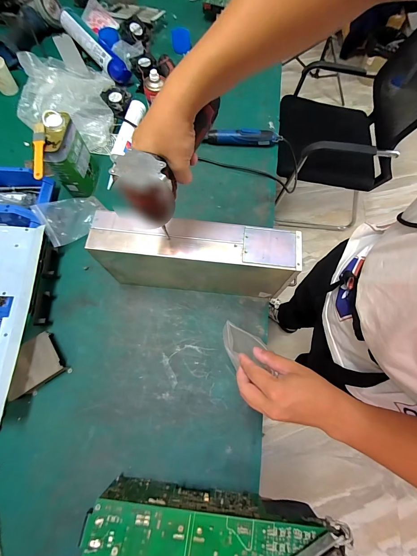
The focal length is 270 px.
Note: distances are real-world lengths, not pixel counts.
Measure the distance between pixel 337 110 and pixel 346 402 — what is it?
146.4 cm

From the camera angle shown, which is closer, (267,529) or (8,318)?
(267,529)

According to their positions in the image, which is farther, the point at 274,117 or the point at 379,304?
the point at 274,117

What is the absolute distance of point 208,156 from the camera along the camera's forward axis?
0.810 metres

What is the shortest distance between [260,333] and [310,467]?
98.7 cm

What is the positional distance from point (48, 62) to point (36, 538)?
47.92 inches

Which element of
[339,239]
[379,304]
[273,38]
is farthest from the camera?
[339,239]

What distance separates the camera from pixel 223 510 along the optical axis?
1.533 ft

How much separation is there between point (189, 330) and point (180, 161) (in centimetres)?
42.0

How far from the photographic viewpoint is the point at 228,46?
25.2 centimetres

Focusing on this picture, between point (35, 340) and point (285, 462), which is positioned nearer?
point (35, 340)

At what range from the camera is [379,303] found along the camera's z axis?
1.098 ft

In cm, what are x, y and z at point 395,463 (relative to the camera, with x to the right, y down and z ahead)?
(21.9, 21.6, 30.4)

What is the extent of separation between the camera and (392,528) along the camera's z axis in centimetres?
110.1

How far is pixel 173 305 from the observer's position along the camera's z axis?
67.5cm

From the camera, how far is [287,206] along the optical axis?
5.192ft

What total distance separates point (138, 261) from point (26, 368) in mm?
336

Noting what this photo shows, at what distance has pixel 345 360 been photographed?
0.472m

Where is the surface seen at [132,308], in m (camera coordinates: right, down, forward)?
(-0.182, 0.071, 0.670)

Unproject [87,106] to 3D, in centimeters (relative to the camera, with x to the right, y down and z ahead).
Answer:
(-34.6, -50.1, 78.8)

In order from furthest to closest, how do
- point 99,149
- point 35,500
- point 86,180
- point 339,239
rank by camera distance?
point 339,239 > point 99,149 > point 86,180 > point 35,500

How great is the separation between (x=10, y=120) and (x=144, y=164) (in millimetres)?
870

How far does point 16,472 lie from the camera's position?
56.3cm
